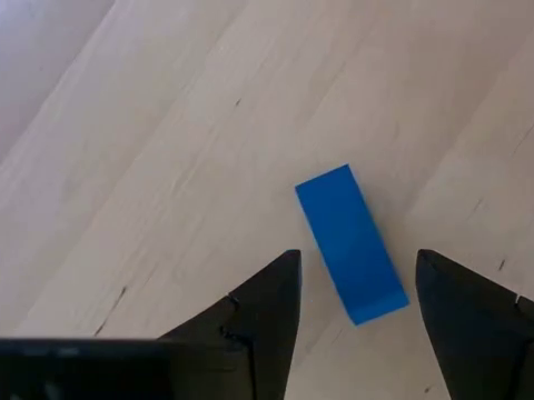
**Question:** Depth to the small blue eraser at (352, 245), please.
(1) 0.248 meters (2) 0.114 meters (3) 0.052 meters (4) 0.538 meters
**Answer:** (2)

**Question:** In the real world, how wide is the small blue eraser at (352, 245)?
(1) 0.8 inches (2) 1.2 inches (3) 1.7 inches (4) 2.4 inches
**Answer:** (1)

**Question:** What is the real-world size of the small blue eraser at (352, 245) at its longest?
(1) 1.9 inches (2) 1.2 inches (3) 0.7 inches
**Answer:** (1)

